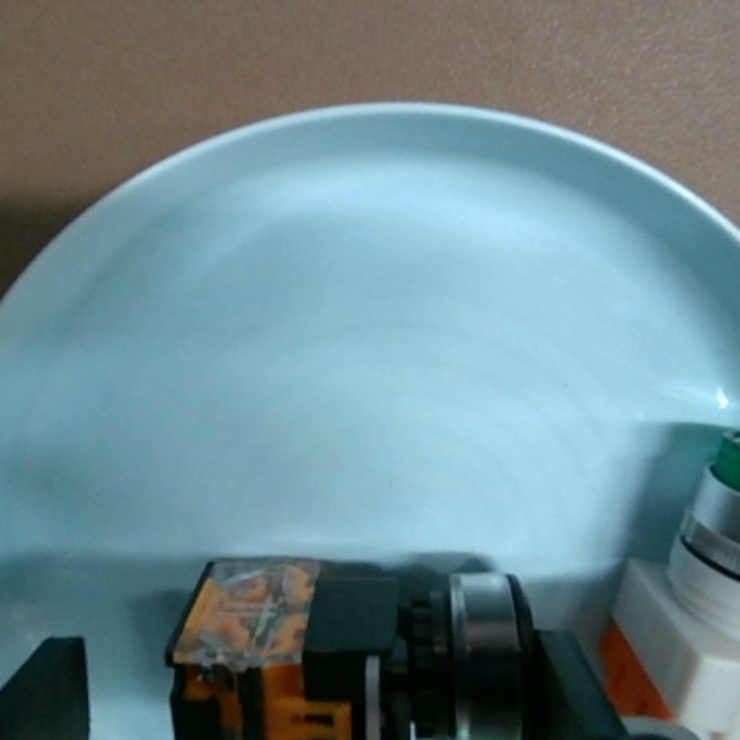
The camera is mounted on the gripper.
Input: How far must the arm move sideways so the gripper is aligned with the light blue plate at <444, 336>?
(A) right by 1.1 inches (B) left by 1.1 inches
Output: A
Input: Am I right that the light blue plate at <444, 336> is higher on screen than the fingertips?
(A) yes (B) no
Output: A
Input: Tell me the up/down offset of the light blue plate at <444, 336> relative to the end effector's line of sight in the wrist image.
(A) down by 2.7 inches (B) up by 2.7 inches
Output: B
